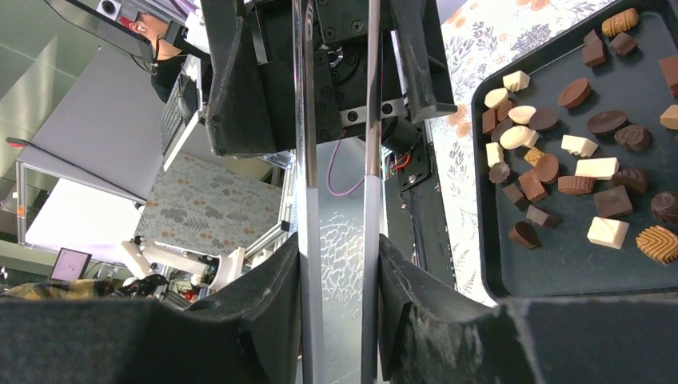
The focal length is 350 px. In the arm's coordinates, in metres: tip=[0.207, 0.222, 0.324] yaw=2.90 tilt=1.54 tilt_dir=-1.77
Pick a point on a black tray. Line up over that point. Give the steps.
Black tray: pixel (572, 267)
Where the gripper would land: (622, 348)
Gap right in the image ≈ -0.011 m
Gap up in the image ≈ 0.082 m
Image right, in the arm's axes = (cos(yaw), sin(yaw)) = (cos(2.90), sin(2.90)) = (-0.971, 0.239)
Image up, in the arm's axes = (-sin(yaw), cos(yaw)) = (-0.239, -0.971)
Move = gap right × image right + gap up × image up = -0.011 × (-0.971, 0.239) + 0.082 × (-0.239, -0.971) = (-0.009, -0.082) m
Goal = tip + move = (0.207, 0.222) + (-0.009, -0.082) = (0.198, 0.140) m
Length of the move = √((-0.009)² + (-0.082)²) = 0.082 m
Already lined up (within 0.02 m)? 0.082 ≥ 0.02, so no
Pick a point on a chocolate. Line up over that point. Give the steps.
Chocolate: pixel (632, 136)
Where the gripper would land: (622, 348)
Gap right in the image ≈ 0.093 m
Gap up in the image ≈ 0.182 m
Image right, in the arm's axes = (cos(yaw), sin(yaw)) = (cos(2.90), sin(2.90)) = (-0.971, 0.239)
Image up, in the arm's axes = (-sin(yaw), cos(yaw)) = (-0.239, -0.971)
Move = gap right × image right + gap up × image up = 0.093 × (-0.971, 0.239) + 0.182 × (-0.239, -0.971) = (-0.134, -0.154) m
Goal = tip + move = (0.207, 0.222) + (-0.134, -0.154) = (0.073, 0.068) m
Length of the move = √((-0.134)² + (-0.154)²) = 0.204 m
Already lined up (within 0.02 m)? 0.204 ≥ 0.02, so no
